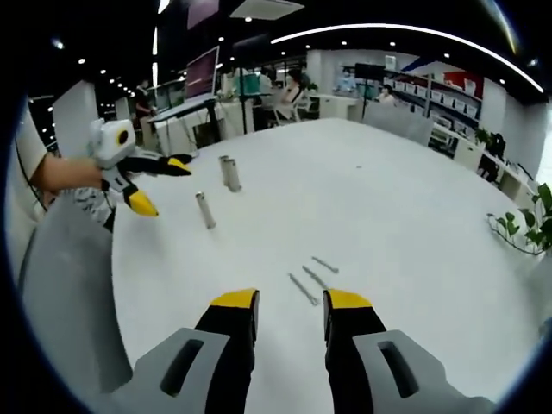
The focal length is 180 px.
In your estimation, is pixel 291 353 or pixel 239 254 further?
pixel 239 254

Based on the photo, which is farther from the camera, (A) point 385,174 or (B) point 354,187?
(A) point 385,174

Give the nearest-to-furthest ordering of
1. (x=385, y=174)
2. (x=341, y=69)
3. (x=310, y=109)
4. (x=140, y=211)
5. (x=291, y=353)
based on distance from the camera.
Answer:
(x=291, y=353)
(x=140, y=211)
(x=385, y=174)
(x=310, y=109)
(x=341, y=69)

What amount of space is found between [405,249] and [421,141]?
83.2 cm

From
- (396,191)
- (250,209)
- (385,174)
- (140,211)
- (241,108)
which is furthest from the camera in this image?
(241,108)

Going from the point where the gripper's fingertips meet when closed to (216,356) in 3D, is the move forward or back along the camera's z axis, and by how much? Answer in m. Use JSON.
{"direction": "back", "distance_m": 0.080}

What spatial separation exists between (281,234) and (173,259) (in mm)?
166

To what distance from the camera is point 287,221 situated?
0.288 meters

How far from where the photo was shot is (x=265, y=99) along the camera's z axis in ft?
7.078

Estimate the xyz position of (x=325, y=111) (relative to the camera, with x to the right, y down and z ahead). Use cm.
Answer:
(78.2, -192.4, 313.3)

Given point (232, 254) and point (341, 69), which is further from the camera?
point (341, 69)

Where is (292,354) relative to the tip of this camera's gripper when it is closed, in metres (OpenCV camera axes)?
(0.003, 0.077, 0.011)

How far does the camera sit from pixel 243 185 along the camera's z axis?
375 mm

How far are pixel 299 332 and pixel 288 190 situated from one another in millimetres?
261

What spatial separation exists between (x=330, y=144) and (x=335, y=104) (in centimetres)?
301.9

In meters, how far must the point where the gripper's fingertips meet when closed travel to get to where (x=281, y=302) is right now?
0.071

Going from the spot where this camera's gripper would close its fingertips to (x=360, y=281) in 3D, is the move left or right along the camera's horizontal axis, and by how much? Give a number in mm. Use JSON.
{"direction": "right", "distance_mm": 88}

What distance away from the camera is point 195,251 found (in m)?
0.238

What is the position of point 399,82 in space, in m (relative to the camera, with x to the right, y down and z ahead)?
(3.040, -3.411, 3.238)

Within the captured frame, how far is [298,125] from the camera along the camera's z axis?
0.817 metres

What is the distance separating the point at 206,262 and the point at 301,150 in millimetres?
429

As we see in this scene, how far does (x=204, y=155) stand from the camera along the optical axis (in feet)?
1.770

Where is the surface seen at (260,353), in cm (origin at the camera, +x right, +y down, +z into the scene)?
(-2.5, 13.9, 13.7)

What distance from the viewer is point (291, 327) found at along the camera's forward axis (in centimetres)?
16.0

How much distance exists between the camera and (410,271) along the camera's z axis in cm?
20.0

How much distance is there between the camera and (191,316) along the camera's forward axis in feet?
0.533

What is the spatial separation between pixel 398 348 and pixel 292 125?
903 millimetres
